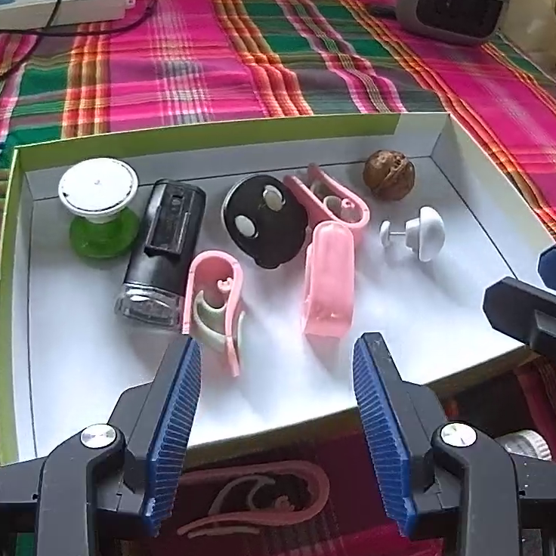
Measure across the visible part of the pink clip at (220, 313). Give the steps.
Physical size ≈ 2.3 cm
Edges: (184, 311), (243, 315)
Apparent size = sqrt((243 - 184)^2 + (315 - 311)^2) = 59 px
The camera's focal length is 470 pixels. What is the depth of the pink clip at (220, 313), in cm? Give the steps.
Distance from the camera = focal length * physical size / apparent size = 470 * 2.3 / 59 = 18.3 cm
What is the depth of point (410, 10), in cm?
40.9
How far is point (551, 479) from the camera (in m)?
0.07
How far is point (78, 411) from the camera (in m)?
0.15
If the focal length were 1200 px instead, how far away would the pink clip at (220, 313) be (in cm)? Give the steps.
Distance from the camera = focal length * physical size / apparent size = 1200 * 2.3 / 59 = 46.8 cm
